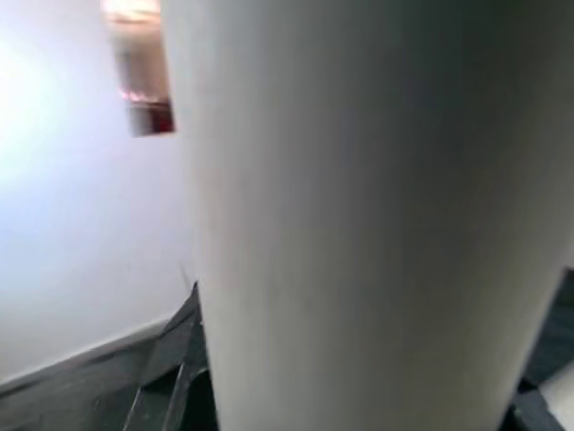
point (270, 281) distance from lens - 0.05 m
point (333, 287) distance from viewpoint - 0.05 m
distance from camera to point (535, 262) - 0.05 m
